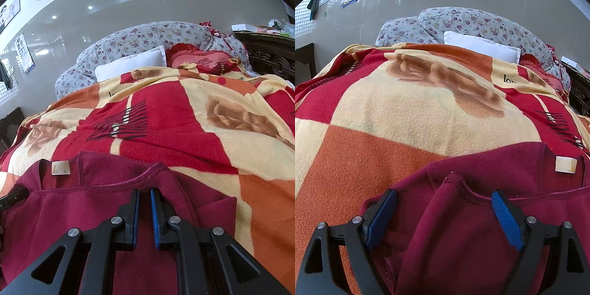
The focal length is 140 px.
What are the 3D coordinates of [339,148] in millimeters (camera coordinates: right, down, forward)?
(-102, 0, 110)

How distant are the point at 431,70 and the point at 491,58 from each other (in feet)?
0.806

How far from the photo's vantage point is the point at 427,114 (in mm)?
133

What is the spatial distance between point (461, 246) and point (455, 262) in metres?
0.013

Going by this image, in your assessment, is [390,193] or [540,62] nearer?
[390,193]

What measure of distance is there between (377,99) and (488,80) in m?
0.289

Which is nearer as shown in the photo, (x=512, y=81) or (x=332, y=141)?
(x=332, y=141)

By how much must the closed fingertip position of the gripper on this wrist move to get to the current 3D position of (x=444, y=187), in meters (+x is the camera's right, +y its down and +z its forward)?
(-0.001, -0.012, -0.036)

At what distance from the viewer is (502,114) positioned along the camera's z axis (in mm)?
152

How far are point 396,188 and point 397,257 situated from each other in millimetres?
53

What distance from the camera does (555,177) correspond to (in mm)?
116

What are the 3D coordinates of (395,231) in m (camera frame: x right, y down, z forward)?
(-0.035, 0.060, 0.084)

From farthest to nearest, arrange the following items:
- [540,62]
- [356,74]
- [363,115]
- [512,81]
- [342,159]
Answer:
[540,62] > [512,81] > [356,74] > [363,115] > [342,159]

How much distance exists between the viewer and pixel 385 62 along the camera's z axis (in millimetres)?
215

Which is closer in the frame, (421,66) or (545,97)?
(421,66)

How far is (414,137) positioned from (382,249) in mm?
98

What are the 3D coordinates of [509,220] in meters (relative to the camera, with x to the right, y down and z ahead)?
(0.041, 0.044, 0.070)

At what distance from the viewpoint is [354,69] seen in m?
0.256

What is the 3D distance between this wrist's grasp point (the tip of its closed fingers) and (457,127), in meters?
0.060

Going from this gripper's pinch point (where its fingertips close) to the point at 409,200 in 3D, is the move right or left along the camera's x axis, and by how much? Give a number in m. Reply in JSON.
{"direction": "left", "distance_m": 0.027}

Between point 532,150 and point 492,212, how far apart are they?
76 mm

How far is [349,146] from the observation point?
11.3 cm

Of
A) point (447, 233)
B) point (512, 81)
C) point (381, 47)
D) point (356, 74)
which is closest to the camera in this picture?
point (447, 233)

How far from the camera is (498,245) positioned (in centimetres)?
7.9

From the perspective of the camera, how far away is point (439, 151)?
0.124 m

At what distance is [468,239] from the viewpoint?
81 millimetres

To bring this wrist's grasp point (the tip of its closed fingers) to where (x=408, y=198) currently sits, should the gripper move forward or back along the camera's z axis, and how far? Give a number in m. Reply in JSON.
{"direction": "back", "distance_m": 0.033}
